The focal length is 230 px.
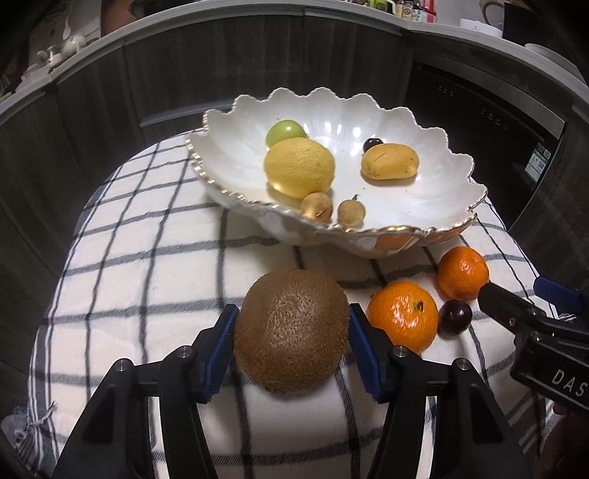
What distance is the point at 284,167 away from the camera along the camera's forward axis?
0.17 metres

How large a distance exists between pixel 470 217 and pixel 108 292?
27.0 cm

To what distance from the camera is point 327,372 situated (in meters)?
0.09

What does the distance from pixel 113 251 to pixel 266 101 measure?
254mm

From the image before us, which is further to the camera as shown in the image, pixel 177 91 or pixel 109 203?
pixel 177 91

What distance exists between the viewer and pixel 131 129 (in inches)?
23.36

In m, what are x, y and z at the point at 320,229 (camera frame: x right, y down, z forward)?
(0.014, -0.011, 0.111)

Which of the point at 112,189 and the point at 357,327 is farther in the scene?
the point at 112,189

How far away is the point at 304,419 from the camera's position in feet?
0.33

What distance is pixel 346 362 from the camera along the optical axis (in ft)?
0.40

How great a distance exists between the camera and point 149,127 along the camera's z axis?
61.5cm

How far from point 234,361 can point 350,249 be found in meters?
0.10

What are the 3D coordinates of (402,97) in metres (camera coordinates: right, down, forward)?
(0.422, -0.585, 0.640)

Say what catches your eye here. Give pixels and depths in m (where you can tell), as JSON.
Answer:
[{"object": "bowl", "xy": [460, 206]}, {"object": "kiwi", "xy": [291, 330], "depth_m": 0.087}, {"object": "checked cloth", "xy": [147, 258], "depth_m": 0.163}]

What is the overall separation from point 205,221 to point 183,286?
0.07 m

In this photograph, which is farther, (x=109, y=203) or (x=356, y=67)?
(x=356, y=67)

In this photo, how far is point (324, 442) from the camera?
9.0 centimetres

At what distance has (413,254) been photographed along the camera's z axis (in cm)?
17.9
